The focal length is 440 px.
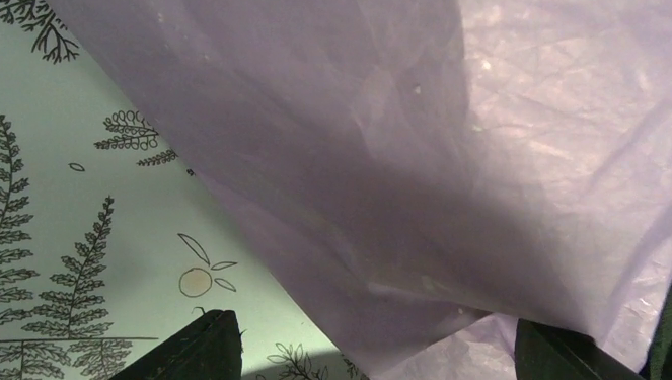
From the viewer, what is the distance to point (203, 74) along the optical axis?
98mm

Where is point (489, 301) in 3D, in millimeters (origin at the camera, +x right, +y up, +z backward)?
(35, -25, -97)

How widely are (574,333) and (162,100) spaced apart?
10.0 centimetres

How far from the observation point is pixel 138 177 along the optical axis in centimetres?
11.5

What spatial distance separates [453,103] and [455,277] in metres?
0.039

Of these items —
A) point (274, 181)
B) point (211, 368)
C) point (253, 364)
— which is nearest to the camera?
point (211, 368)

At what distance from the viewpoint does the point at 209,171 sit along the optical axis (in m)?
0.114

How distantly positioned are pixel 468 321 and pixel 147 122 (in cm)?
9.5

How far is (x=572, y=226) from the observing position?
8.6cm

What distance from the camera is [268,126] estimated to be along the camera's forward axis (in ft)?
0.323

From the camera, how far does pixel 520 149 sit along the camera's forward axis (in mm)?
86

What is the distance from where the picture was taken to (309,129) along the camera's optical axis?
9.6cm

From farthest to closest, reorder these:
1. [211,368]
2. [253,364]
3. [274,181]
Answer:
[253,364], [274,181], [211,368]

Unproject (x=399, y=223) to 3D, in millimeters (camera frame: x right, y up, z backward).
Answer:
(14, -7, -98)

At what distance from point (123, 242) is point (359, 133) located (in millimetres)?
66

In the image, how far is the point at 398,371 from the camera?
12.1 centimetres

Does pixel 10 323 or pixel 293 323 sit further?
pixel 293 323

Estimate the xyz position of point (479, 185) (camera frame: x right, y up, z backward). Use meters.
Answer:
(0.029, 0.001, -0.088)

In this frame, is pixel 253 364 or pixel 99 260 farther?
pixel 253 364

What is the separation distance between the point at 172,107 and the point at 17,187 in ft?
0.122

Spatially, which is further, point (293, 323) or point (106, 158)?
point (293, 323)

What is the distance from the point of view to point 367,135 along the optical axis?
0.302ft

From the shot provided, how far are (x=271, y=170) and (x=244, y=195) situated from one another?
1.3 cm
